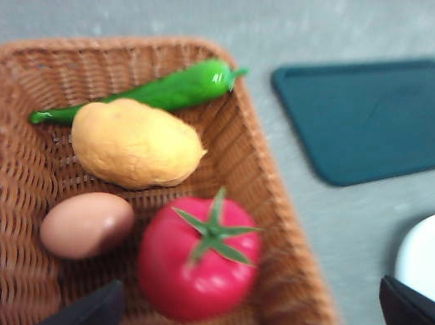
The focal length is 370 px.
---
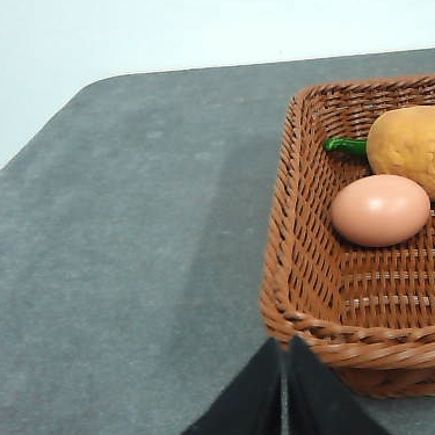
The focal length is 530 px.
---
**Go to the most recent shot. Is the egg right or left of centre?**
Right.

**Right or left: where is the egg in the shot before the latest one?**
Left.

